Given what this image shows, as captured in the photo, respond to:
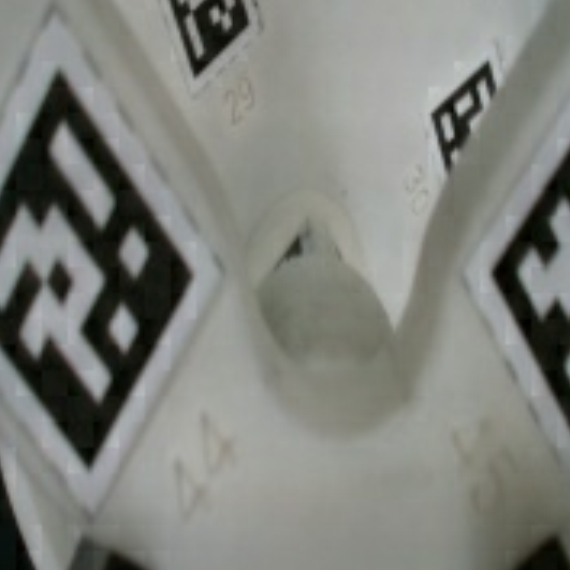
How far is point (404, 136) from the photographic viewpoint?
165 mm

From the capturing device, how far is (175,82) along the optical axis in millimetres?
164

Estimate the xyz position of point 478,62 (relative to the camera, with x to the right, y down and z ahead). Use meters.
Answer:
(0.062, -0.040, 0.160)

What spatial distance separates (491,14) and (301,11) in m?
0.060

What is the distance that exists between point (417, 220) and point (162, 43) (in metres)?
0.085

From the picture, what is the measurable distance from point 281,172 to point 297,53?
2.2cm

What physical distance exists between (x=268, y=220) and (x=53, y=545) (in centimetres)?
9.4

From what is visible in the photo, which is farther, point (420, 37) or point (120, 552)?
point (420, 37)

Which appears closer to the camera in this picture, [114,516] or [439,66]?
[114,516]

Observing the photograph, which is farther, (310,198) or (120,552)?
(310,198)

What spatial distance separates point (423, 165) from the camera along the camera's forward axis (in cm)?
16.6

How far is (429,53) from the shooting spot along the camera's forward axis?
161 millimetres

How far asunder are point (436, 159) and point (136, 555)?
13.1 centimetres

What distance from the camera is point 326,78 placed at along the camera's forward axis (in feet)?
0.534

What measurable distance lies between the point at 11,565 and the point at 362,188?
0.149m

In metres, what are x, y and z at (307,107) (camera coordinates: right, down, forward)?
(0.007, -0.032, 0.164)

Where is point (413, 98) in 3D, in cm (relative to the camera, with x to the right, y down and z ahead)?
(4.2, -3.4, 16.3)

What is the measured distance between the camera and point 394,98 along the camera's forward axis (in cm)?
16.3

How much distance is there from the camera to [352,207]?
0.157 meters

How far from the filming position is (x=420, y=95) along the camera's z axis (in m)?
0.163

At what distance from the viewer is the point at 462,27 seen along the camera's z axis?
15.9cm
